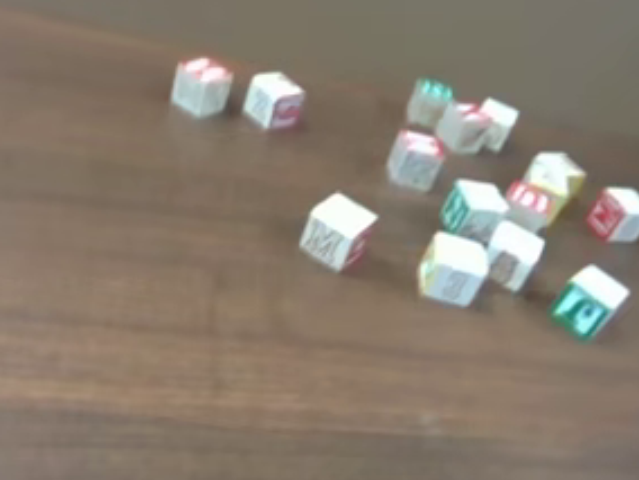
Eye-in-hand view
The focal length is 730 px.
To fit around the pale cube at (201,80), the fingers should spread 38 mm.
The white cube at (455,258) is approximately 37 mm in width.
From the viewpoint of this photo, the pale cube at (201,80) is 508 mm away.
